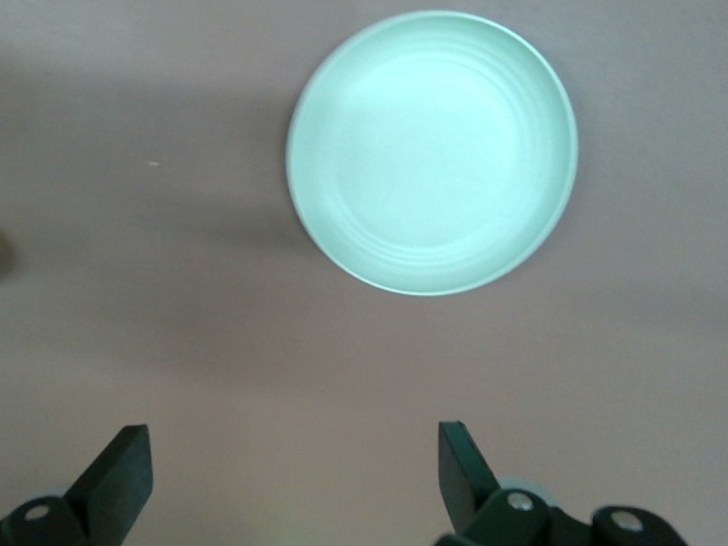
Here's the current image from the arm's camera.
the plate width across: 227 mm
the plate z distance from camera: 404 mm
